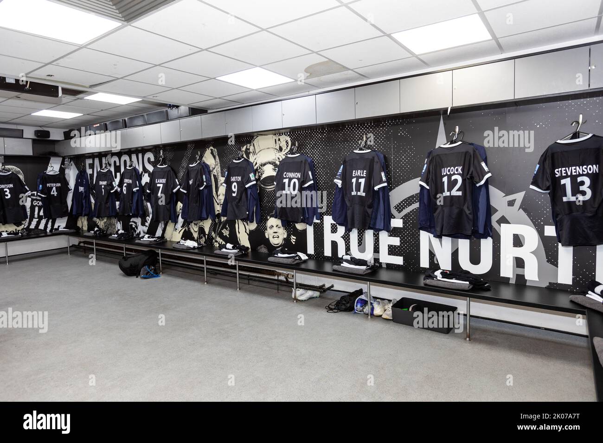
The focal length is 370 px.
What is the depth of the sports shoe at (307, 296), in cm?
454.7
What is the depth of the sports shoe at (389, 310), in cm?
379.5
